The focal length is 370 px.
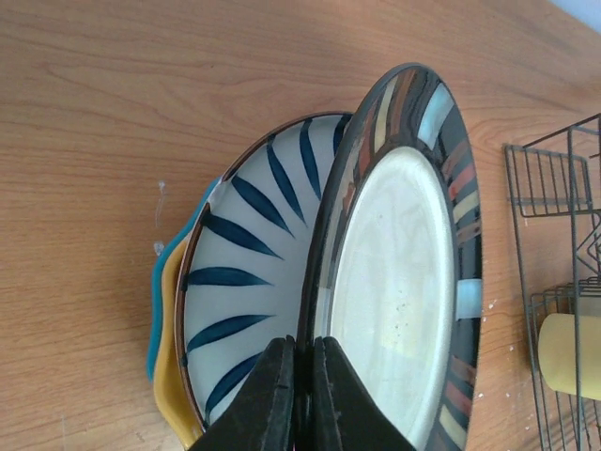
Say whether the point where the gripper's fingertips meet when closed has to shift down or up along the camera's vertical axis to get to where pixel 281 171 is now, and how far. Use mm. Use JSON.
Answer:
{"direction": "up", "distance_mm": 62}

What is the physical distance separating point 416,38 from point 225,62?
0.190 metres

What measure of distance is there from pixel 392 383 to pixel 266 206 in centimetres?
11.0

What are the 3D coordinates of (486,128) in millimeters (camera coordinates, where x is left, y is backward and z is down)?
(-195, -376, -101)

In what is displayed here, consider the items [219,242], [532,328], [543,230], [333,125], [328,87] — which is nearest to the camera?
[219,242]

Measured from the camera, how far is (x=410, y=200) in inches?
7.43

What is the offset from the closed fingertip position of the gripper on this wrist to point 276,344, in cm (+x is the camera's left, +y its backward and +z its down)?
(0.6, 0.9, -0.7)

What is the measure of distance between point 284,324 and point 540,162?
409mm

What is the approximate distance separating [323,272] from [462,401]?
0.618 ft

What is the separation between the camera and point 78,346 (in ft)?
0.571

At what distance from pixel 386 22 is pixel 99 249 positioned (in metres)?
0.276

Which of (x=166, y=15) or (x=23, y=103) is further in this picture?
(x=166, y=15)

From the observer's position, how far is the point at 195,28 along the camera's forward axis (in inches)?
8.37

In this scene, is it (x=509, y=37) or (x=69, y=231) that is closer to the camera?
(x=69, y=231)

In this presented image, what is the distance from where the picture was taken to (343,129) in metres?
0.202

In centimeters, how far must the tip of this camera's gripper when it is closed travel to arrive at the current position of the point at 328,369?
2.4

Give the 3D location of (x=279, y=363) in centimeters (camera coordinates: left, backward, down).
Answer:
(0.4, -7.6, 2.8)

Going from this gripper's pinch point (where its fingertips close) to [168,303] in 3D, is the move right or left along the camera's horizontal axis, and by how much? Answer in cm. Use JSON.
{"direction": "left", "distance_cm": 5.5}

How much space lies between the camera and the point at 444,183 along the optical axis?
0.212 meters

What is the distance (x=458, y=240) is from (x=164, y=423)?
20.1cm

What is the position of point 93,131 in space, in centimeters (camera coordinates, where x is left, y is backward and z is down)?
(10.2, -18.2, -4.8)

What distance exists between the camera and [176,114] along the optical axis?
20.4 cm

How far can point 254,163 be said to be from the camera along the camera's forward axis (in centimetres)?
17.4

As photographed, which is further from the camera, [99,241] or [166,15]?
[166,15]

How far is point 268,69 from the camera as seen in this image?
0.781 ft

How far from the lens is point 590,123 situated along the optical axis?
20.58 inches

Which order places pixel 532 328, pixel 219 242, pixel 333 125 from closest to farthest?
pixel 219 242
pixel 333 125
pixel 532 328
